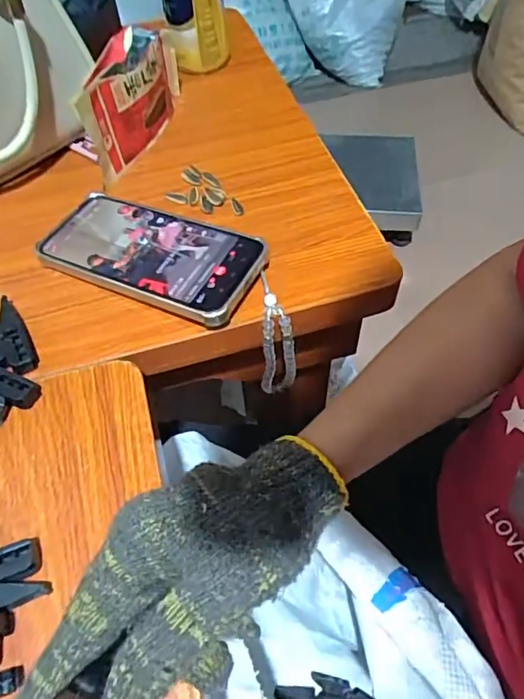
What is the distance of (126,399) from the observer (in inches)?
12.77

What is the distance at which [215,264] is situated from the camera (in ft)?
1.191

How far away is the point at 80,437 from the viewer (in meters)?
0.310

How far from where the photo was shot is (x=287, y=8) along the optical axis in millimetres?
1508

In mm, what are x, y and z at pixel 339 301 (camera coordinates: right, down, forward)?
(56, -35, 368)

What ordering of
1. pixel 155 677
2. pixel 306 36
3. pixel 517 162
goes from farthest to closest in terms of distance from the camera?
pixel 306 36, pixel 517 162, pixel 155 677

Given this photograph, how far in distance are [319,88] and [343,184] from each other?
1.369m

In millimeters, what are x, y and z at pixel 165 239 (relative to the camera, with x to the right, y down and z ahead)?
(-73, -83, 383)

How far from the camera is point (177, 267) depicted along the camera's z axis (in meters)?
0.365

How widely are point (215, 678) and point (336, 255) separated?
28.3 cm

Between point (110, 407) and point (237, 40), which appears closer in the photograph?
point (110, 407)

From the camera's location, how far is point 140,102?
0.448 m

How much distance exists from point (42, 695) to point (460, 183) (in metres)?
1.356

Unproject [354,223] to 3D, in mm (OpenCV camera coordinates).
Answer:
(74, -101, 406)

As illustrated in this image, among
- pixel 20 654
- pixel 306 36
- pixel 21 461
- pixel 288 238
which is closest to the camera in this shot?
pixel 20 654

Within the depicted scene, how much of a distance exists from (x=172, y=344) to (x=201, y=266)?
6.0 centimetres

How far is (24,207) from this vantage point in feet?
1.433

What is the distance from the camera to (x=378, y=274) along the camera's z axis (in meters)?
0.376

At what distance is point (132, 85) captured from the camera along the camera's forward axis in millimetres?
428

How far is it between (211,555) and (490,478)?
18.6 cm

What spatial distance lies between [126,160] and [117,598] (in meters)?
0.378

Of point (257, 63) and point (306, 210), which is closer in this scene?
point (306, 210)

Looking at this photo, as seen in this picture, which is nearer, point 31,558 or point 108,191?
point 31,558
